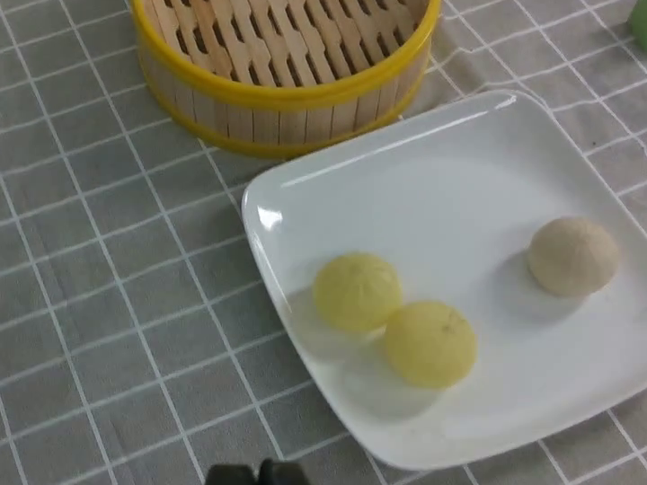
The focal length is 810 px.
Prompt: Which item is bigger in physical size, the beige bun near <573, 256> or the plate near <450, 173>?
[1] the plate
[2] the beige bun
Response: 1

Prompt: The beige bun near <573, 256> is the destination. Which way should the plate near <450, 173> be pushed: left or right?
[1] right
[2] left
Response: 1

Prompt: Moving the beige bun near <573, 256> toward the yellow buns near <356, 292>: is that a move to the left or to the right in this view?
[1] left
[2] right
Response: 1

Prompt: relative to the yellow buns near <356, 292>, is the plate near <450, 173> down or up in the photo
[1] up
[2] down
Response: 1

